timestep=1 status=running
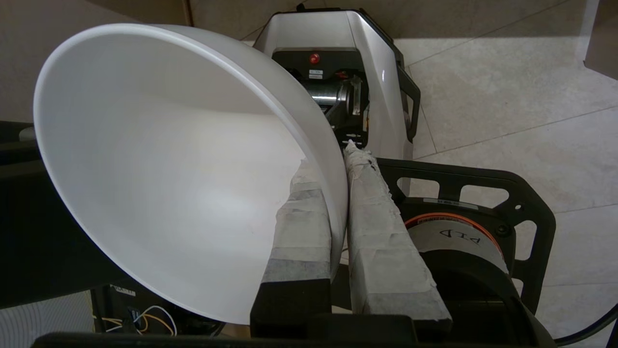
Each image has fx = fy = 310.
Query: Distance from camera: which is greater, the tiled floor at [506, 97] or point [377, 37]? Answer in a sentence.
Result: Between the tiled floor at [506, 97] and point [377, 37], the more distant from the lens is the tiled floor at [506, 97].
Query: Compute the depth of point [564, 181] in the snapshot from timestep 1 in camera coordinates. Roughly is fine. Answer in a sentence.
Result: The picture puts point [564, 181] in the snapshot from timestep 1 at a depth of 1.04 m.
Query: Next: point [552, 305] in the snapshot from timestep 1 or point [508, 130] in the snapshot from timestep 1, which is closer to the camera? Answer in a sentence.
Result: Of point [508, 130] in the snapshot from timestep 1 and point [552, 305] in the snapshot from timestep 1, the one nearer the lens is point [508, 130] in the snapshot from timestep 1.
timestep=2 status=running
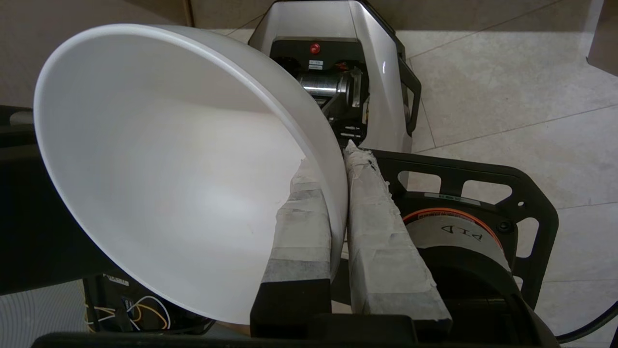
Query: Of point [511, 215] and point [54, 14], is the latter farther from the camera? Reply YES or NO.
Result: YES
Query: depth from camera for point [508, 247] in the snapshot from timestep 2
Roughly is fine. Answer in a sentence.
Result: Seen from the camera, point [508, 247] in the snapshot from timestep 2 lies at a depth of 0.25 m.
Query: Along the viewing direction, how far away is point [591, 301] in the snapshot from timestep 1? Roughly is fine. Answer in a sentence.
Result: The distance between the lens and point [591, 301] in the snapshot from timestep 1 is 1.21 m.
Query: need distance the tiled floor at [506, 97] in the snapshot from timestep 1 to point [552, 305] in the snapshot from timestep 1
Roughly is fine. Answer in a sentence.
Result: The straight-line distance between the tiled floor at [506, 97] in the snapshot from timestep 1 and point [552, 305] in the snapshot from timestep 1 is 0.92 m.
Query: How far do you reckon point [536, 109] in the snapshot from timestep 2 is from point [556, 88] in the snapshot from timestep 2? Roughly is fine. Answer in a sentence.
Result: In the real scene, point [536, 109] in the snapshot from timestep 2 and point [556, 88] in the snapshot from timestep 2 are separated by 0.07 m, point to point.
